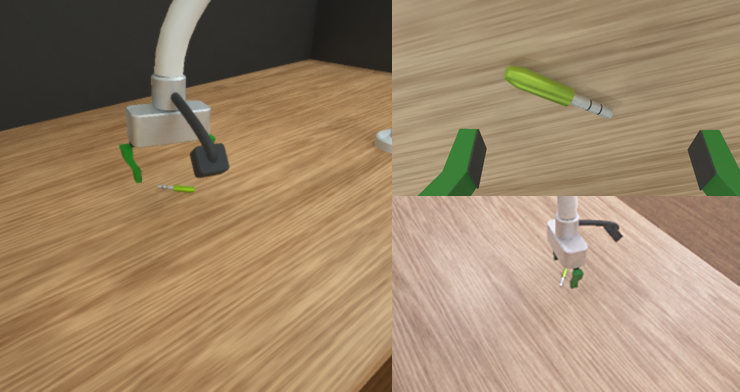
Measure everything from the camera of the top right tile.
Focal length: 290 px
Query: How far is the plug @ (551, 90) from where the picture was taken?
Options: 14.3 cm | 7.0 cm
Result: 14.3 cm
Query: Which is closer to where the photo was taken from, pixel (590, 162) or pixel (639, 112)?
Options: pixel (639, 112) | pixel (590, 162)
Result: pixel (639, 112)
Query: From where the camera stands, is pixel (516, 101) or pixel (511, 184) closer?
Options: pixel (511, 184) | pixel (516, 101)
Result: pixel (516, 101)
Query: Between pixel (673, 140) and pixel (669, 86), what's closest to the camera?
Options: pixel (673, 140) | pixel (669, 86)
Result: pixel (669, 86)
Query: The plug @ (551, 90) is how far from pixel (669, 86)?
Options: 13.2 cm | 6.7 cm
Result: 6.7 cm
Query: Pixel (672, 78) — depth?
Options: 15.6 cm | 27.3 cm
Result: 15.6 cm
